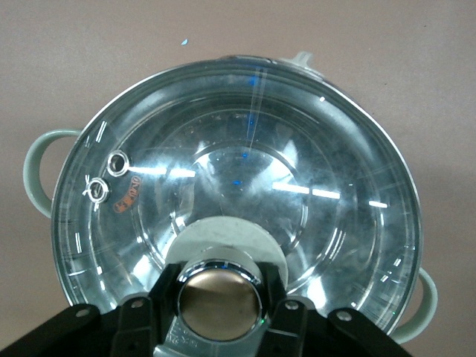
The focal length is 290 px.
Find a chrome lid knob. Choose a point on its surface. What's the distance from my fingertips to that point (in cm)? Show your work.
Where the fingertips would meet: pixel (222, 290), depth ~ 16.4 cm
Chrome lid knob: pixel (220, 301), depth ~ 13.5 cm
Ahead = object depth - fingertip depth = 13.5 - 16.4 = -2.9 cm
Right of the fingertips ~ 0.1 cm
Down from the fingertips ~ -0.6 cm
Straight-line distance = sqrt(ahead**2 + right**2 + down**2) = sqrt((-2.9)**2 + 0.1**2 + (-0.6)**2) = 3.0 cm
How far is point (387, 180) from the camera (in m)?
0.18
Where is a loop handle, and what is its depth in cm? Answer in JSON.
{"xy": [36, 173], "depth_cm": 20.3}
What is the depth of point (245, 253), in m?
0.15
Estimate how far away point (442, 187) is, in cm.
30.9
